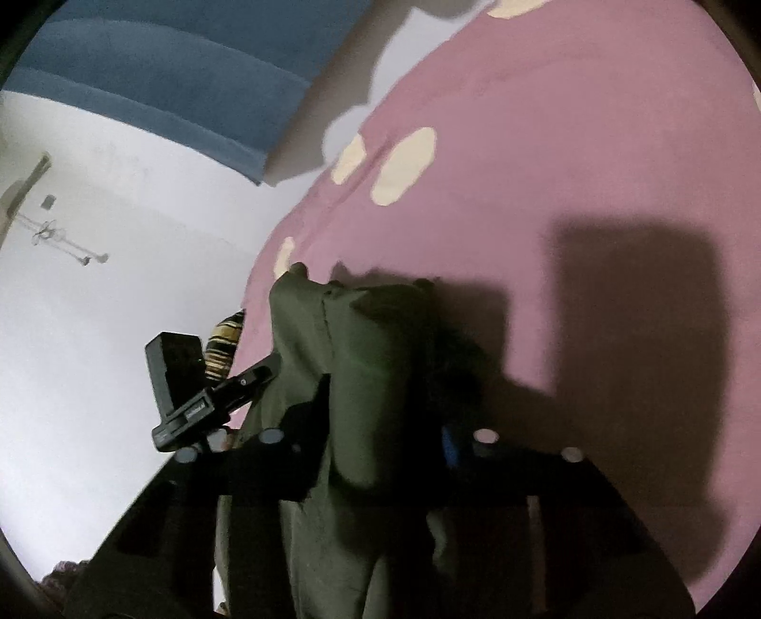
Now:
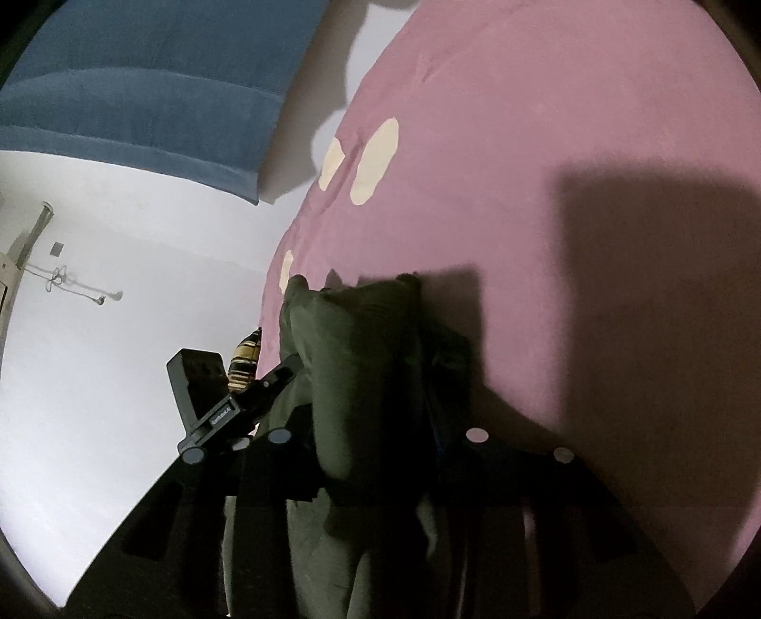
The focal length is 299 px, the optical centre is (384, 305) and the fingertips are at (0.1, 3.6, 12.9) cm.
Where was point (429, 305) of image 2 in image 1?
[446, 312]
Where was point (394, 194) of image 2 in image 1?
[425, 201]
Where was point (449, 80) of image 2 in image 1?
[499, 105]
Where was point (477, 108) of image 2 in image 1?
[528, 142]
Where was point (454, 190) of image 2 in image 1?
[496, 212]
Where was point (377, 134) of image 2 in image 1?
[409, 140]
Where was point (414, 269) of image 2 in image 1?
[437, 277]
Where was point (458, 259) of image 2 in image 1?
[488, 273]
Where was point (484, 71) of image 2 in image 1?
[538, 109]
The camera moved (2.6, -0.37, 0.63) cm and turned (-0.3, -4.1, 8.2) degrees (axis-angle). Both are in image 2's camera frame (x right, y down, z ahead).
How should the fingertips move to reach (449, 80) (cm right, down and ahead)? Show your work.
Same point in image 1: (499, 105)
Lens distortion: too large to triangulate
Estimated depth: about 13.9 cm
Right of the camera: about 3.9 cm
Down from the camera: about -13.7 cm
Offset = (right, down, depth) - fingertips = (3.9, -13.7, 13.9) - (0.1, 3.6, 12.9) = (3.8, -17.3, 1.0) cm
Would closing now pinch that exact spot? no
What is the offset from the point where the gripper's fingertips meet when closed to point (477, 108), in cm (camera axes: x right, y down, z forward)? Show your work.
Same point in image 1: (528, 142)
Lens distortion: too large to triangulate
Estimated depth: about 11.4 cm
Right of the camera: about 4.4 cm
Down from the camera: about -9.4 cm
Offset = (right, down, depth) - fingertips = (4.4, -9.4, 11.4) - (0.1, 3.6, 12.9) = (4.3, -13.0, -1.5) cm
Would closing now pinch that exact spot? no
